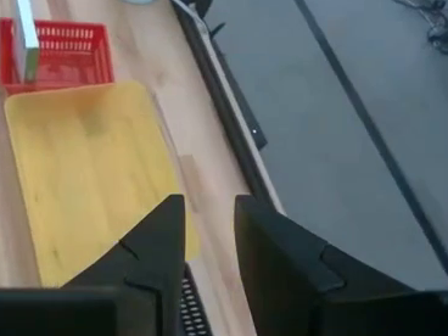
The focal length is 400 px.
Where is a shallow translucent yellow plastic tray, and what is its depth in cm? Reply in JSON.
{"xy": [89, 144], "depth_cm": 56.7}
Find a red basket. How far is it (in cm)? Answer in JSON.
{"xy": [76, 60], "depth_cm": 62.3}
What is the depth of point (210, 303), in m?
0.522
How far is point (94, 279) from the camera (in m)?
0.061
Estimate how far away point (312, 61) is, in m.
2.113
